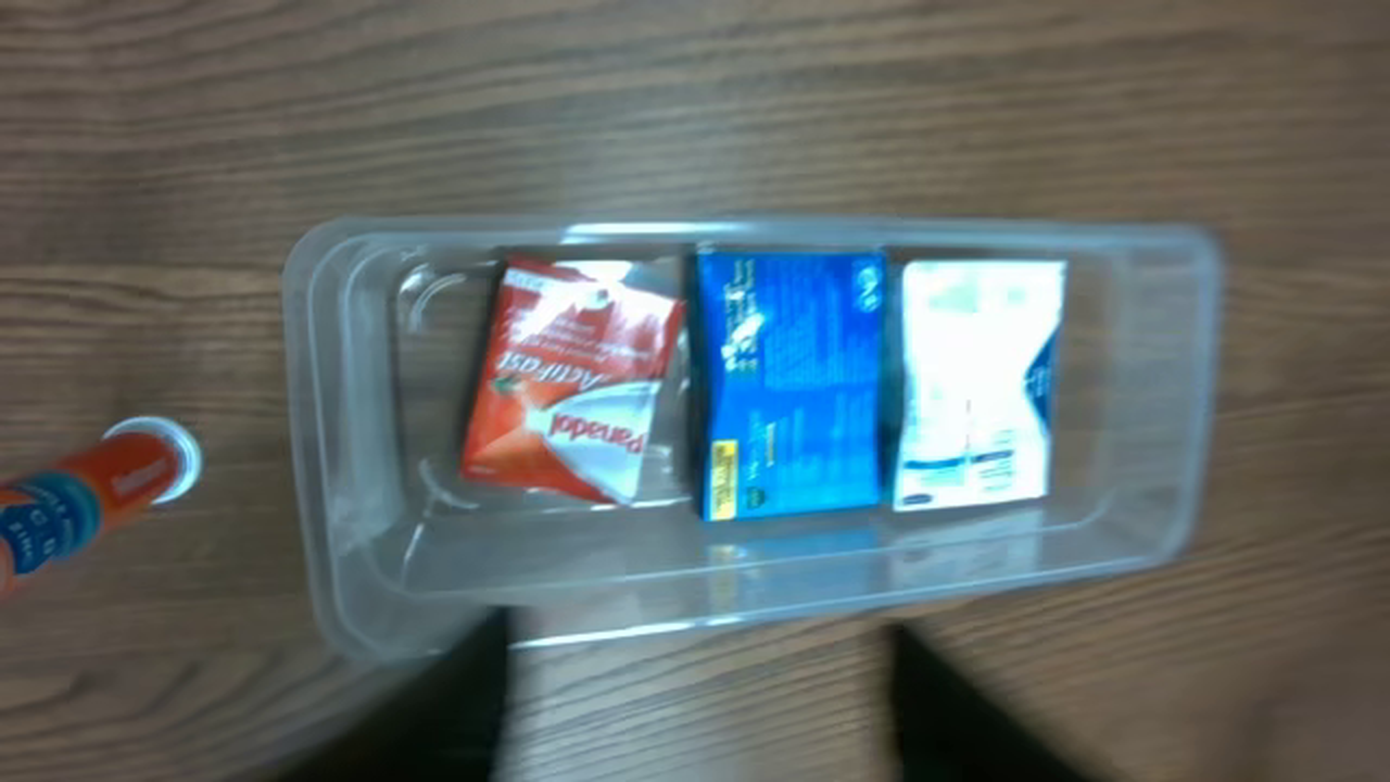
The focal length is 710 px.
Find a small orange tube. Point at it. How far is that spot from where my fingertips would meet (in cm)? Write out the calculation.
Where the fingertips would meet: at (691, 643), depth ≈ 9.5 cm
Small orange tube: at (64, 505), depth ≈ 20.3 cm
Forward = object depth − fingertip depth = 20.3 − 9.5 = 10.8 cm
Right of the fingertips ≈ -18.4 cm
Down from the fingertips ≈ -0.1 cm
Straight-line distance = √(forward² + right² + down²) = √(10.8² + (-18.4)² + (-0.1)²) = 21.3 cm
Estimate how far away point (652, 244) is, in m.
0.31
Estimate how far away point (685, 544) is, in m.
0.29
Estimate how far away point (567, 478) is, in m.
0.28
